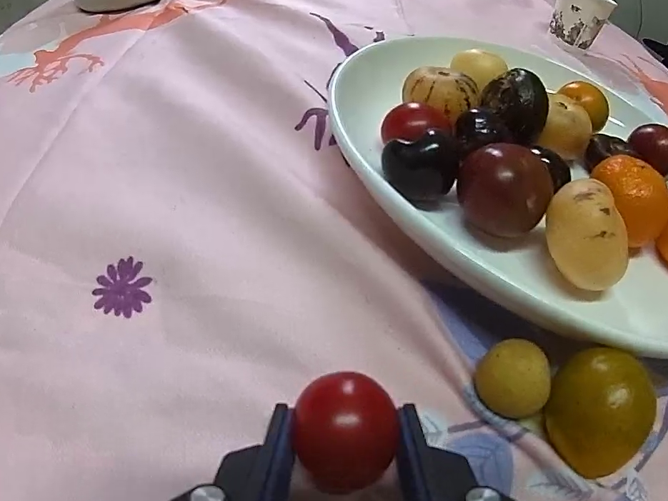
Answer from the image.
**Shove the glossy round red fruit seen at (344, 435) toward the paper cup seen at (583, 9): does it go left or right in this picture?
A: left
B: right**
B: right

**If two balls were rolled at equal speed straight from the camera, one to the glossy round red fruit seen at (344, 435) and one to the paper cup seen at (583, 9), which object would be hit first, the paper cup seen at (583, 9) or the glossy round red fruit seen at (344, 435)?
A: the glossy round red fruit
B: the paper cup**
A: the glossy round red fruit

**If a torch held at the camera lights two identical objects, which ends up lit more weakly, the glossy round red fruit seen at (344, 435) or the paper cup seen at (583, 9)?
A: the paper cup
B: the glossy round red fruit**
A: the paper cup

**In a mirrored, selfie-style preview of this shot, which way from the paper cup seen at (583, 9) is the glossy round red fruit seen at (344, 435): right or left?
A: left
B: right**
B: right

